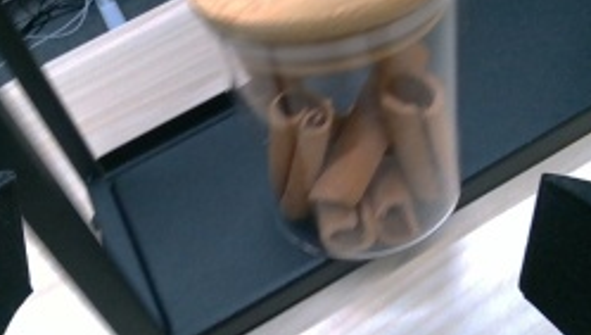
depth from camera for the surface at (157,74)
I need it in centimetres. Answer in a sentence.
Measured from the camera, the surface at (157,74) is 30 centimeters away.
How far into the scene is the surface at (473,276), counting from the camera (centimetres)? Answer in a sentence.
The camera sees the surface at (473,276) at a depth of 18 centimeters.
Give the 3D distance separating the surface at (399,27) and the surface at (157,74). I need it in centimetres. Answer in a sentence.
A straight line from the surface at (399,27) to the surface at (157,74) would be 22 centimeters long.
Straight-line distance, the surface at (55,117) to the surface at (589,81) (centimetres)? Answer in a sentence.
Going straight from the surface at (55,117) to the surface at (589,81) covers 20 centimeters.
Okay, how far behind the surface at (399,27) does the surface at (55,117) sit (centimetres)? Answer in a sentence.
Seen from the camera, the surface at (55,117) lies further off than the surface at (399,27) by about 7 centimeters.
